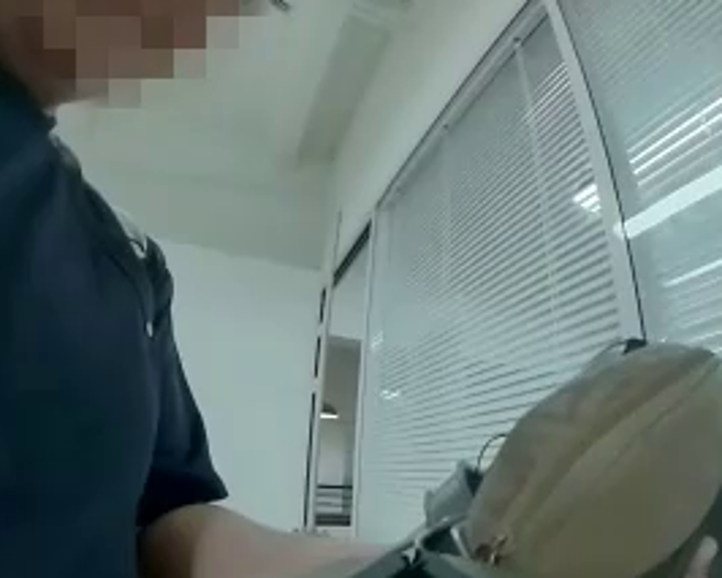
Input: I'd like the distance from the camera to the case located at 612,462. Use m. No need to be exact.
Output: 0.10 m from the camera.
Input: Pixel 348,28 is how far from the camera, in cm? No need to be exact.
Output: I'd say 206 cm.
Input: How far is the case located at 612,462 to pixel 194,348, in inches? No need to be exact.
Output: It comes to 89 in.
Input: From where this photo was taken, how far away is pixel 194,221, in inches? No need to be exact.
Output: Around 95 in.
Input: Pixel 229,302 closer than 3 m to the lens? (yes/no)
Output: Yes.
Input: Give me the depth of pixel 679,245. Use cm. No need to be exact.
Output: The camera is 45 cm from pixel 679,245.
